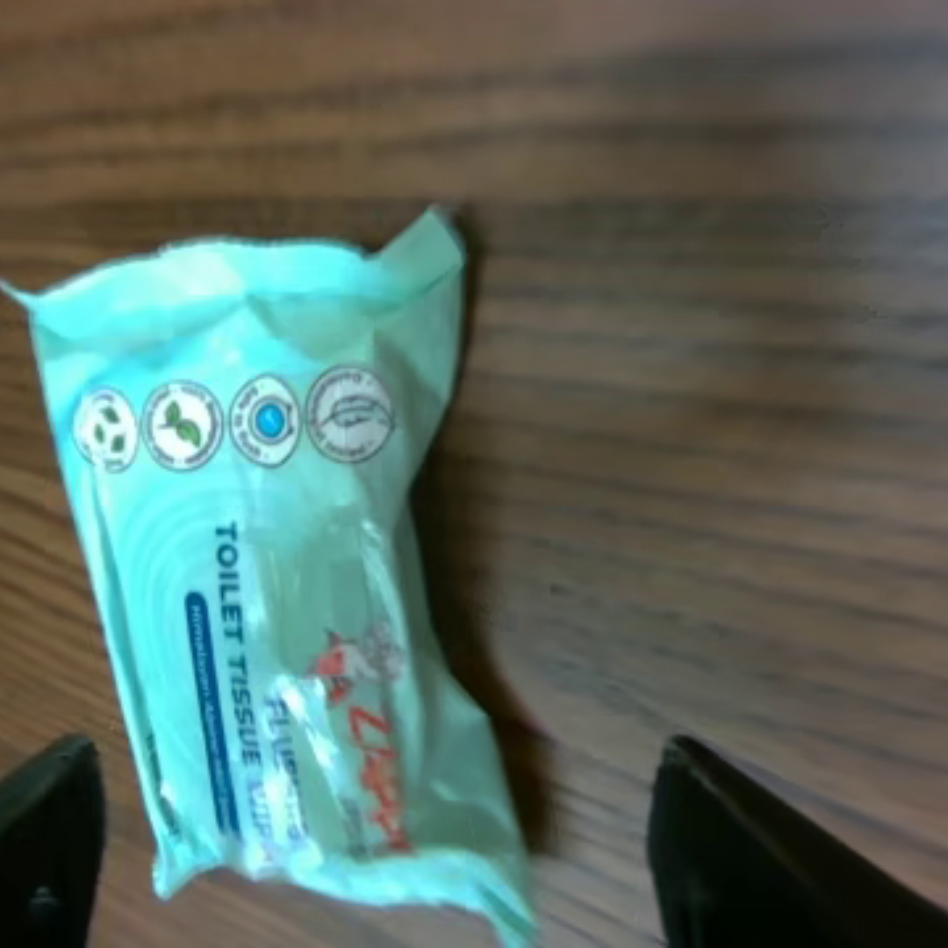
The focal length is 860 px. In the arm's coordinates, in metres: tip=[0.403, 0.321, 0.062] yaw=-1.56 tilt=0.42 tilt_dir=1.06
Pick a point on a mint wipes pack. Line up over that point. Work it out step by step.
Mint wipes pack: at (251, 359)
Going straight down, the gripper lands at: (503, 595)
Error right in the picture: about -0.036 m
Error up in the picture: about 0.042 m
Picture right, in the arm's axes = (cos(yaw), sin(yaw)) = (cos(-1.56), sin(-1.56)) = (0.011, -1.000)
Picture up, in the arm's axes = (-sin(yaw), cos(yaw)) = (1.000, 0.011)
Move = error right * picture right + error up * picture up = -0.036 * (0.011, -1.000) + 0.042 * (1.000, 0.011) = (0.042, 0.036) m
Target = tip + move = (0.403, 0.321) + (0.042, 0.036) = (0.445, 0.357) m
Length of the move = sqrt(0.042^2 + 0.036^2) = 0.055 m
Lined up before the move (within 0.02 m)? 0.055 >= 0.02, so no
